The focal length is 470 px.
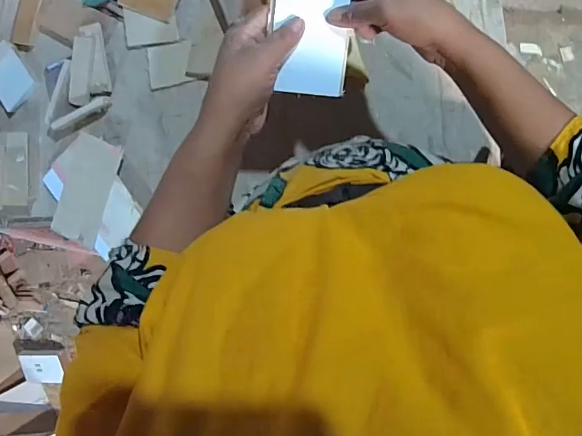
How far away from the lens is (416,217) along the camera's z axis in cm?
27.1

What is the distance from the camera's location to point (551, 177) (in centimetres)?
34.3

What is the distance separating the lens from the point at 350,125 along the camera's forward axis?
565 mm

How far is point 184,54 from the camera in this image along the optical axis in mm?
555

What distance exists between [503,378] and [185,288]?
18.3 cm

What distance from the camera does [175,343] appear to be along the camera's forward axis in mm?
246

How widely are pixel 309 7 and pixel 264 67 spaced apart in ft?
0.228

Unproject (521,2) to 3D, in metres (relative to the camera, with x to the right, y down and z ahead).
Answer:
(0.625, -0.567, 1.062)

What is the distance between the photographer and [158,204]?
37.7 centimetres

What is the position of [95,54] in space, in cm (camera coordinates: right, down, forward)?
(-25.0, -20.3, 53.7)

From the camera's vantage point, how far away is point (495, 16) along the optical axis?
52.2cm

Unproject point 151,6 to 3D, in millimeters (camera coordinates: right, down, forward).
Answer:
(-176, -261, 528)

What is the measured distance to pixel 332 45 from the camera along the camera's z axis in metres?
0.388

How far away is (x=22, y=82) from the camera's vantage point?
1.864 ft
